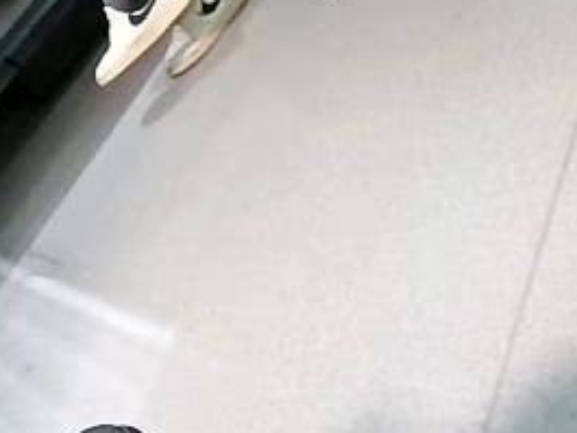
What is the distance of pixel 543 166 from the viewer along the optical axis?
60.5cm

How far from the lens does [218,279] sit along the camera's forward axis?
0.817m

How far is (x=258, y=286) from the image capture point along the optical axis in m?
0.763

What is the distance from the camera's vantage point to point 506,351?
1.755 feet

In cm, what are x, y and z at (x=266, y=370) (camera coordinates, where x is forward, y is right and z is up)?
(68.5, -2.2, -14.9)

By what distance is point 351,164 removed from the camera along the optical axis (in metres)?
0.774

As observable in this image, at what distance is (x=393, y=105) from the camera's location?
784 millimetres

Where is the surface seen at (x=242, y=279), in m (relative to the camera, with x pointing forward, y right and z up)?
(0.789, -0.053, -0.071)

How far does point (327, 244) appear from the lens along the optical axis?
72.9cm

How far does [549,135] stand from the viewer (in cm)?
61.8

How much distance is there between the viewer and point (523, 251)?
0.571m
